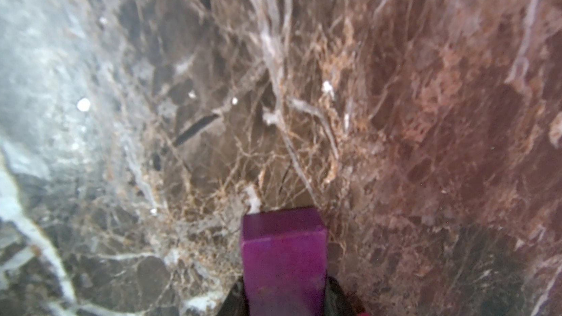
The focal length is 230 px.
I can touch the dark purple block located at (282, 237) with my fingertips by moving 0.001 m to the left, 0.032 m up and 0.006 m back.
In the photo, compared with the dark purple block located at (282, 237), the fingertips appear lower.
